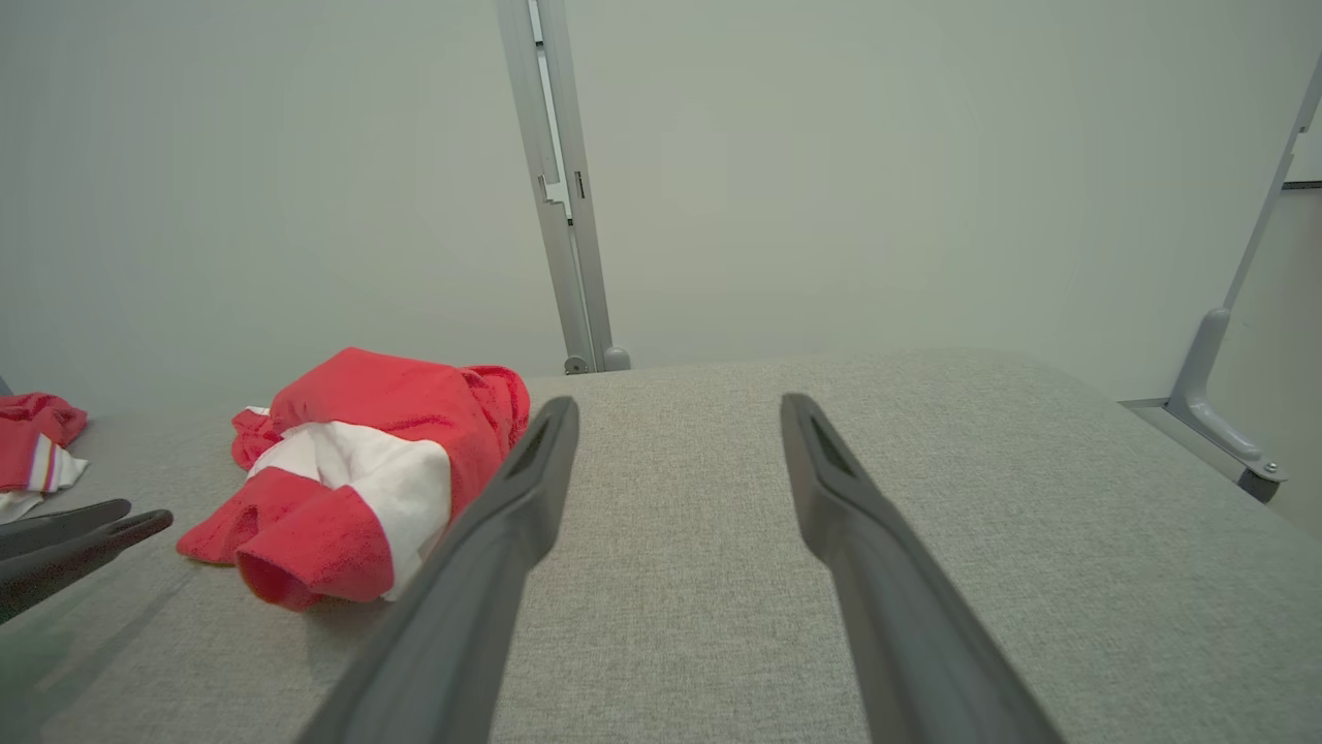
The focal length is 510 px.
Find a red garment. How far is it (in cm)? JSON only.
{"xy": [323, 525], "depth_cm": 19.0}
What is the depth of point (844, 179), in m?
0.571
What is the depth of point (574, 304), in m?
0.634
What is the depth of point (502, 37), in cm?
51.0
